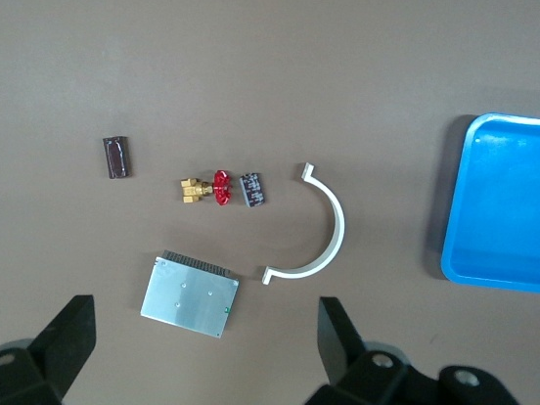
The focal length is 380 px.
[request] If the photo were flipped horizontally, which side would the dark brown electrolytic capacitor be on, right or left?
(A) left (B) right
[reply] B
[request] Sliding the camera sideways to centre the dark brown electrolytic capacitor, which way should it move, left or right?
(A) right (B) left
[reply] B
